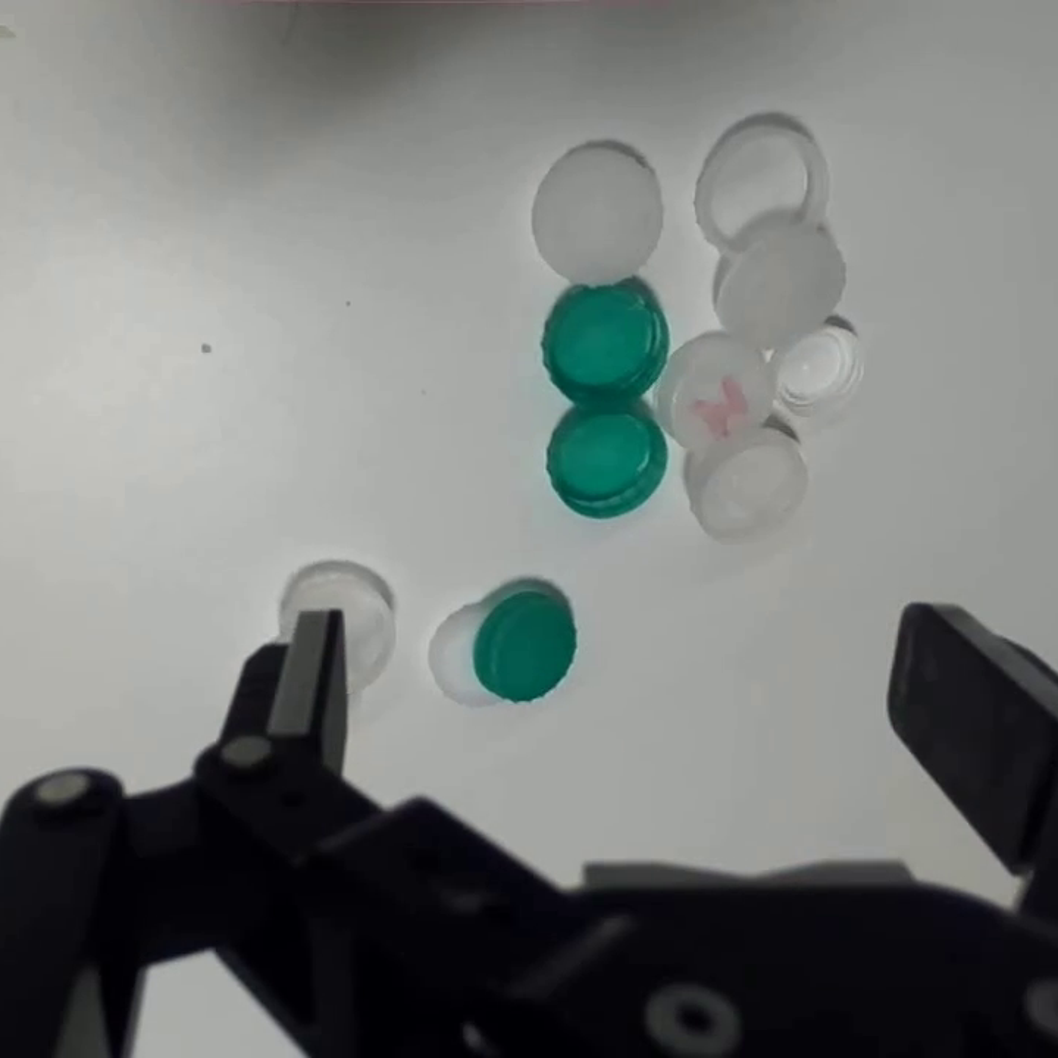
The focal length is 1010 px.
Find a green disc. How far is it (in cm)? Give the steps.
Location: (528, 634)
Edge pixels: (500, 697), (551, 594)
Span in the image = √((551 - 500)² + (697 - 594)²) = 115 px
Physical span ≈ 4.2 cm
Distance from the camera = focal length · physical span / span in the image = 1010 · 4.2 / 115 = 36.9 cm
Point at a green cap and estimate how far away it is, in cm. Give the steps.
Location: (606, 328)
Edge pixels: (544, 351), (668, 335)
Span in the image = √((668 - 544)² + (351 - 335)²) = 125 px
Physical span ≈ 4.0 cm
Distance from the camera = focal length · physical span / span in the image = 1010 · 4.0 / 125 = 32.3 cm
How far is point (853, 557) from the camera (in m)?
0.391
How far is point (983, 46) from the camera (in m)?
0.310
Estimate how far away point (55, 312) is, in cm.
29.4
